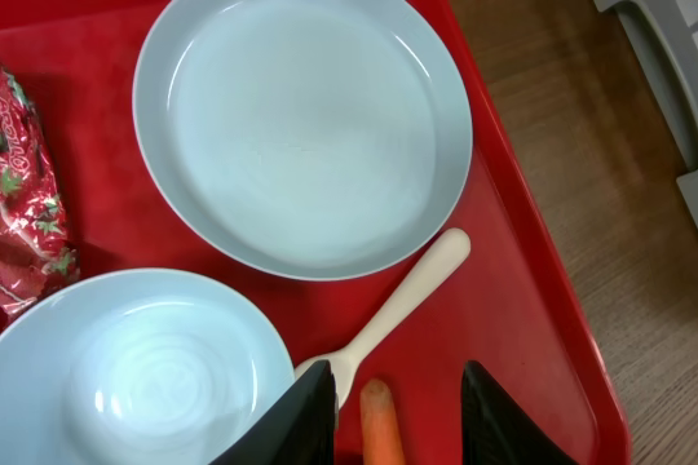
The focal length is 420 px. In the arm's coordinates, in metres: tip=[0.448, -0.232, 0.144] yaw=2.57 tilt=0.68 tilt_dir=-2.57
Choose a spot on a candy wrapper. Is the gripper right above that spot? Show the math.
Candy wrapper: at (31, 251)
Where the gripper would land: (314, 331)
Gap right in the picture ≈ -0.130 m
Gap up in the picture ≈ 0.038 m
Picture right, in the arm's axes = (cos(yaw), sin(yaw)) = (cos(2.57), sin(2.57)) = (-0.841, 0.541)
Picture up, in the arm's axes = (-sin(yaw), cos(yaw)) = (-0.541, -0.841)
Move = gap right * picture right + gap up * picture up = -0.130 * (-0.841, 0.541) + 0.038 * (-0.541, -0.841) = (0.089, -0.102) m
Goal = tip + move = (0.448, -0.232) + (0.089, -0.102) = (0.537, -0.334) m
Distance to move = sqrt(0.089^2 + (-0.102)^2) = 0.135 m
Lined up (within 0.02 m)? 0.135 >= 0.02, so no
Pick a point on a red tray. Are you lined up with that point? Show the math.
Red tray: at (499, 318)
Where the gripper would land: (314, 331)
Gap right in the picture ≈ 0.122 m
Gap up in the picture ≈ 0.007 m
Picture right, in the arm's axes = (cos(yaw), sin(yaw)) = (cos(2.57), sin(2.57)) = (-0.841, 0.541)
Picture up, in the arm's axes = (-sin(yaw), cos(yaw)) = (-0.541, -0.841)
Move = gap right * picture right + gap up * picture up = 0.122 * (-0.841, 0.541) + 0.007 * (-0.541, -0.841) = (-0.106, 0.060) m
Goal = tip + move = (0.448, -0.232) + (-0.106, 0.060) = (0.342, -0.172) m
Distance to move = sqrt((-0.106)^2 + 0.060^2) = 0.122 m
Lined up (within 0.02 m)? 0.122 >= 0.02, so no
